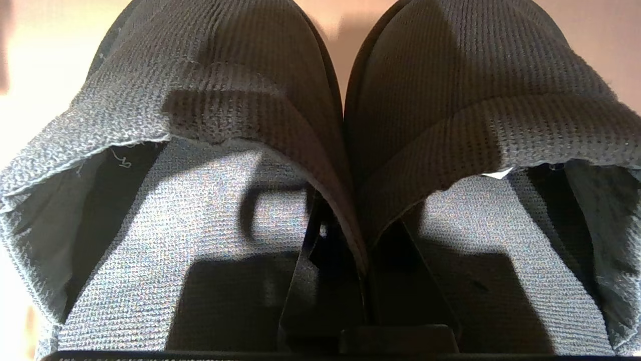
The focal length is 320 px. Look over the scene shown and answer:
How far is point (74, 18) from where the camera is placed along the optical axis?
29.7 cm

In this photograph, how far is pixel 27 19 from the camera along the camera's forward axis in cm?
29.8

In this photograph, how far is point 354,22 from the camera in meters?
0.293

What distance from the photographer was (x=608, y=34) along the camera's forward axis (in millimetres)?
290

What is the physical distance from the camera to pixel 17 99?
1.033 feet

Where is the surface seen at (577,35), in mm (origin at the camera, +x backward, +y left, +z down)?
(-291, -230, -131)

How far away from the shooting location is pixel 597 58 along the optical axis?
0.295 meters

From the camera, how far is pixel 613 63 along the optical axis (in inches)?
11.66

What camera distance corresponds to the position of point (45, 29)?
0.299m

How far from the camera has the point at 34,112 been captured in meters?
0.318
